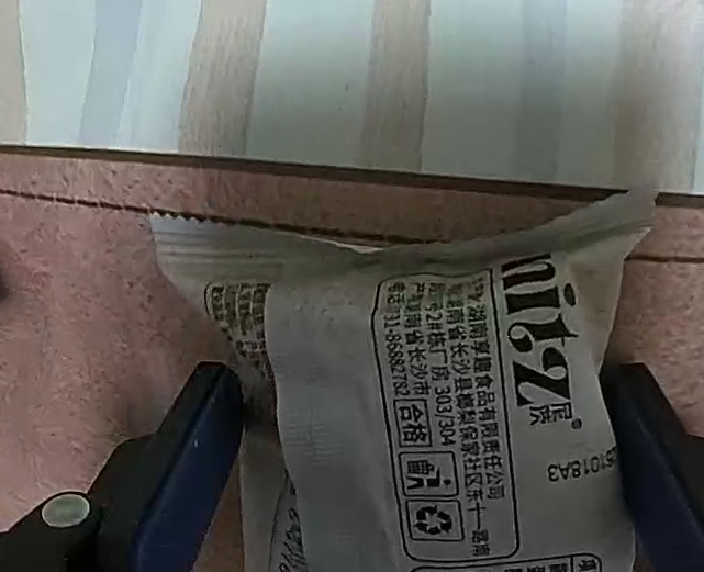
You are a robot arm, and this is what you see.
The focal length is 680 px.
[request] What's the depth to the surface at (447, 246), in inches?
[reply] roughly 5.0 inches
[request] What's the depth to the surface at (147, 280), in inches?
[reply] roughly 6.4 inches
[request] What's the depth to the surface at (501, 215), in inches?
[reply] roughly 5.0 inches
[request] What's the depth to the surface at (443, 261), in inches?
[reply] roughly 5.0 inches
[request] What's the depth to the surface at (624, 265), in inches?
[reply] roughly 4.9 inches
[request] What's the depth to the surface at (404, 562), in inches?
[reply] roughly 5.1 inches
